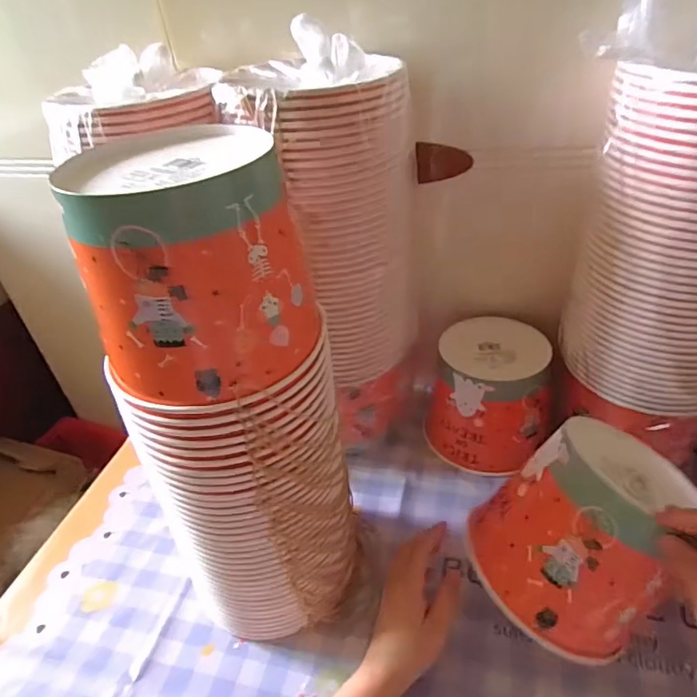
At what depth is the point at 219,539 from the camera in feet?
1.35

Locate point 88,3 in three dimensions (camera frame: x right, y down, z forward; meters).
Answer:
(-0.778, -1.032, 1.563)

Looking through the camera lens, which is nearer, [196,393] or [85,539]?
[196,393]

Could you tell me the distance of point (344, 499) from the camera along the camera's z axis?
473mm

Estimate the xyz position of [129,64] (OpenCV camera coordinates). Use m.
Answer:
(-0.203, -0.263, 0.484)

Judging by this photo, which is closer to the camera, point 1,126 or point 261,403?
point 261,403

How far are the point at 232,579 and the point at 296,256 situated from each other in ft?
0.93

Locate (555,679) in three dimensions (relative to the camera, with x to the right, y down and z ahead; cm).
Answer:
(18.0, 28.7, 45.3)

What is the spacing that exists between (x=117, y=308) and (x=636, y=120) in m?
0.40

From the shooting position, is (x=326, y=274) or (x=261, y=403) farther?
(x=326, y=274)

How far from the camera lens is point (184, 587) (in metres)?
0.54

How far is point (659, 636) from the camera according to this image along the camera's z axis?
0.47m

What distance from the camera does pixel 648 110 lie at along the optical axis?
39.4 centimetres

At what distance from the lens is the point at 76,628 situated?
0.52m

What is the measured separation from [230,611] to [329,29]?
63.9 centimetres

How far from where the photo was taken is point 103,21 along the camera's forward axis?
157.6cm

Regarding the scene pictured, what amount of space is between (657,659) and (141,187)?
0.55 m

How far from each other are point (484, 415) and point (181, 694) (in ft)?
1.34

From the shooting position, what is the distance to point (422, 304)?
729mm

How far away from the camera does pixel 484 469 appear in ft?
2.06

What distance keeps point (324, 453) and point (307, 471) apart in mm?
21

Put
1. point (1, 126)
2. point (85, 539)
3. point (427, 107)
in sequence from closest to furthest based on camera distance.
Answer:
point (85, 539) < point (427, 107) < point (1, 126)

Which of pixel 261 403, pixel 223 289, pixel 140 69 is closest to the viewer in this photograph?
pixel 223 289
